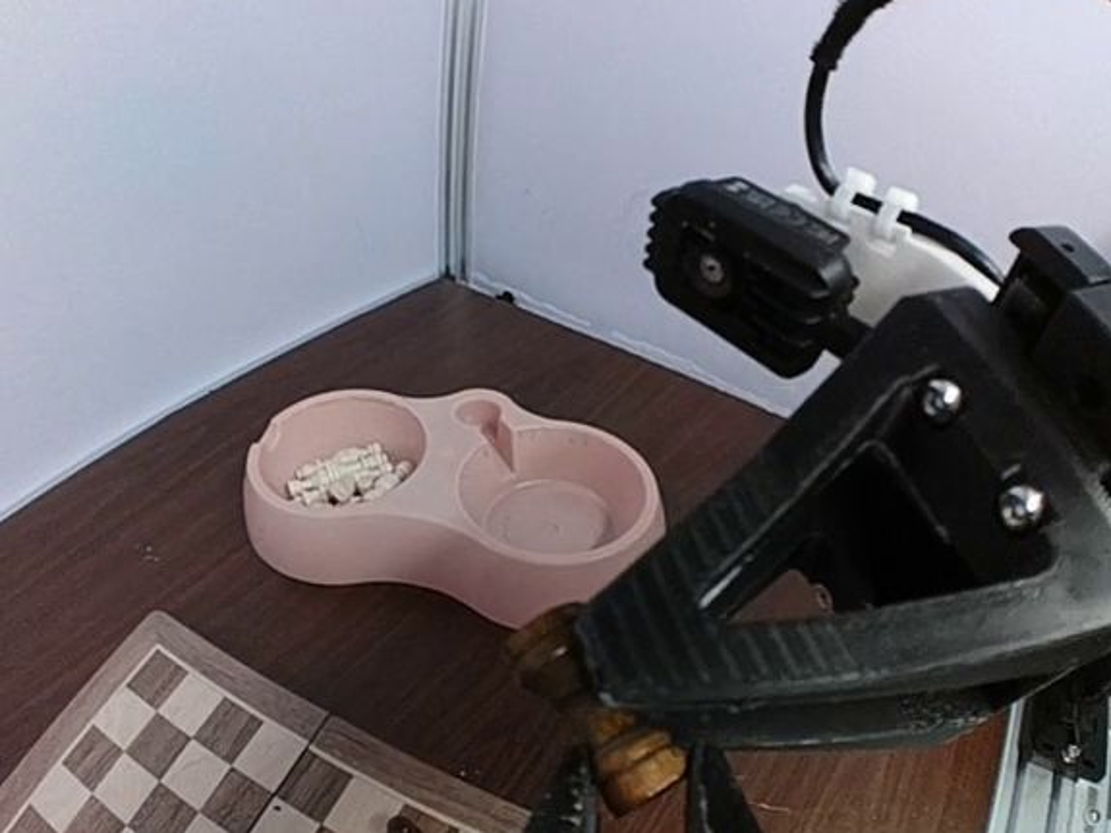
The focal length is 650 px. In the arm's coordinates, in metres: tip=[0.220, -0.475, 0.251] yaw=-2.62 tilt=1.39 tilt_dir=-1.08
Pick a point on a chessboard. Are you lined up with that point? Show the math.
Chessboard: pixel (186, 770)
Going straight down, the gripper lands at: (643, 774)
Gap right in the picture ≈ -0.204 m
Gap up in the picture ≈ 0.057 m
Picture right, in the arm's axes = (cos(yaw), sin(yaw)) = (cos(-2.62), sin(-2.62)) = (-0.867, -0.498)
Picture up, in the arm's axes = (-sin(yaw), cos(yaw)) = (0.498, -0.867)
Move = gap right · picture right + gap up · picture up = -0.204 · (-0.867, -0.498) + 0.057 · (0.498, -0.867) = (0.205, 0.052) m
Goal = tip + move = (0.220, -0.475) + (0.205, 0.052) = (0.425, -0.423) m
Distance to move = √(0.205² + 0.052²) = 0.211 m
Lined up (within 0.02 m)? 0.211 ≥ 0.02, so no
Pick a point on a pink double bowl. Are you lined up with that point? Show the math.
Pink double bowl: pixel (522, 509)
Going straight down, the gripper lands at: (643, 774)
Gap right in the picture ≈ -0.057 m
Gap up in the picture ≈ 0.296 m
Picture right, in the arm's axes = (cos(yaw), sin(yaw)) = (cos(-2.62), sin(-2.62)) = (-0.867, -0.498)
Picture up, in the arm's axes = (-sin(yaw), cos(yaw)) = (0.498, -0.867)
Move = gap right · picture right + gap up · picture up = -0.057 · (-0.867, -0.498) + 0.296 · (0.498, -0.867) = (0.197, -0.228) m
Goal = tip + move = (0.220, -0.475) + (0.197, -0.228) = (0.417, -0.703) m
Distance to move = √(0.197² + (-0.228)²) = 0.301 m
Lined up (within 0.02 m)? 0.301 ≥ 0.02, so no
